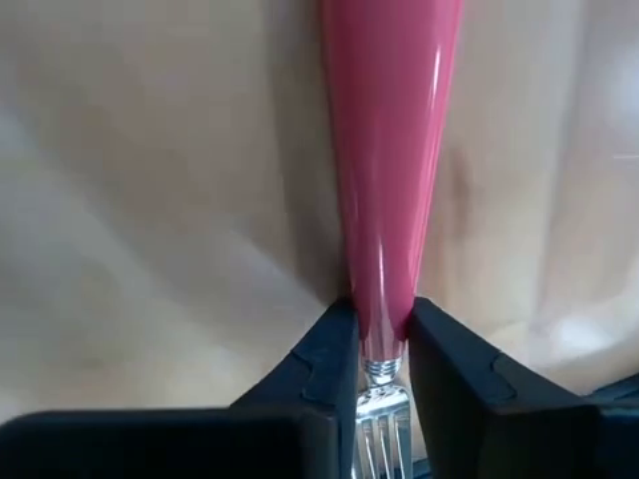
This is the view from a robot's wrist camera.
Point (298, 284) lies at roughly 9.6 centimeters from the camera.
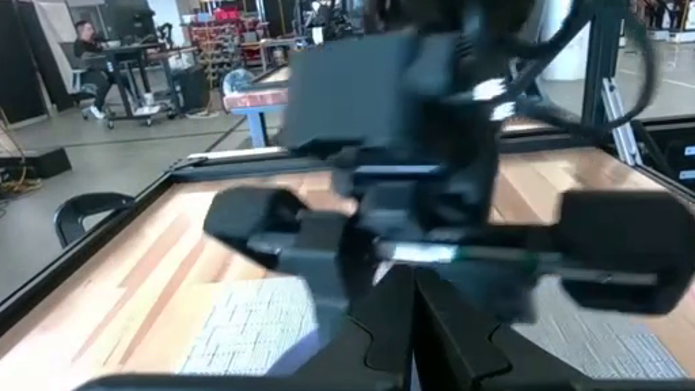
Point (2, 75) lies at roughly 355.9 centimeters from the camera.
